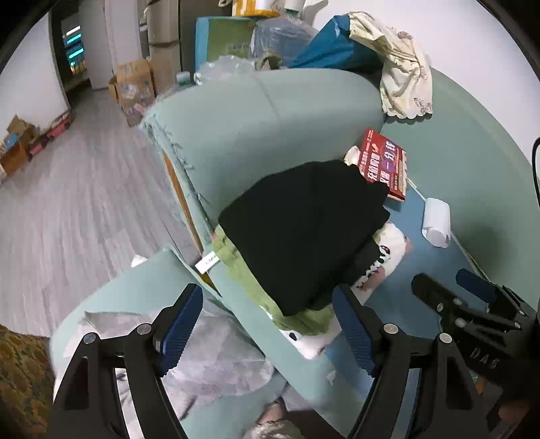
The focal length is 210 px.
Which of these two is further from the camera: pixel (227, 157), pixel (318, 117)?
pixel (318, 117)

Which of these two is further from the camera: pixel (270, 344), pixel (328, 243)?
pixel (270, 344)

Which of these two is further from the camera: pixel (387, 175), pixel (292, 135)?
pixel (387, 175)

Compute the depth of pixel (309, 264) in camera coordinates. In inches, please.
about 10.0 inches

